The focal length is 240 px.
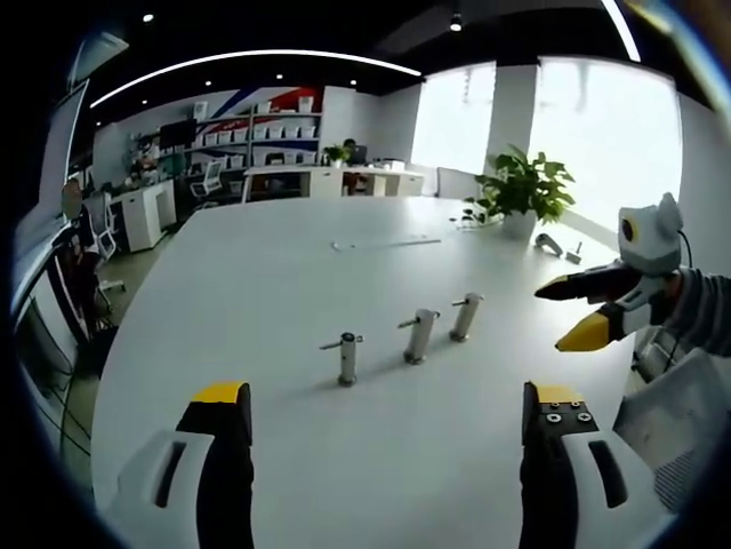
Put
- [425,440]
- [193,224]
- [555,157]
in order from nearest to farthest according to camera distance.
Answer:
[425,440] < [193,224] < [555,157]

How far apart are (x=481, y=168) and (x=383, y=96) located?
3653mm

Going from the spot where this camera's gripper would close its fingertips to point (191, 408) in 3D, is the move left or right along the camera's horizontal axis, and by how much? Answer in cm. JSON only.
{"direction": "left", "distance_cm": 7.9}

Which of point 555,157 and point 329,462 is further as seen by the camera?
point 555,157

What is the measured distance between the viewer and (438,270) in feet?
1.583

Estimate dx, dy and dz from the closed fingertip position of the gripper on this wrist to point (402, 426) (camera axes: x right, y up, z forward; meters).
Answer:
(0.016, -0.075, 0.075)

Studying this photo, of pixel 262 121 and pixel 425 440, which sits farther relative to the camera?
pixel 262 121

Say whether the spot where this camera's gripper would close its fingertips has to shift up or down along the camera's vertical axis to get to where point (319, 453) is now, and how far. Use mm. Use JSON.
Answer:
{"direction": "down", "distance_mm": 85}

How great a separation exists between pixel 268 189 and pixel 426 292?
171.54 inches

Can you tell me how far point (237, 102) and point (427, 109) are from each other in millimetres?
3971

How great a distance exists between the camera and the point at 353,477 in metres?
0.143

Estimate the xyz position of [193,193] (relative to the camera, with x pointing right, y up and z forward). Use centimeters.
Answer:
(-331.9, 151.0, 314.0)

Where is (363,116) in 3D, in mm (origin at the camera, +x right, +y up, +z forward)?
(-405, 3846, 4781)

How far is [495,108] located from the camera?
7.413ft

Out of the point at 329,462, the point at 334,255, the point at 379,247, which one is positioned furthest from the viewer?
the point at 379,247

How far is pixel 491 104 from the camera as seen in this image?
90.20 inches

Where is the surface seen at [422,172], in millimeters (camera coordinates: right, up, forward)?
(735, 1911, 3997)

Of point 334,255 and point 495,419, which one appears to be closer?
point 495,419

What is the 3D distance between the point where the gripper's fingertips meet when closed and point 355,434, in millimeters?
103

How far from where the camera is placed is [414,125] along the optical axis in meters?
3.957

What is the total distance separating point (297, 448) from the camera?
0.516ft

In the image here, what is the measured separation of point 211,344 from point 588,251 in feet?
4.976

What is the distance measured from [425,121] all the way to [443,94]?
0.665m

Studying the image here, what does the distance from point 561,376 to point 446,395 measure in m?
0.180

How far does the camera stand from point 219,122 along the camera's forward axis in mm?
3375

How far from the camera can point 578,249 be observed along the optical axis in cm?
78.0

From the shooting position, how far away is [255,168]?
9.659 ft
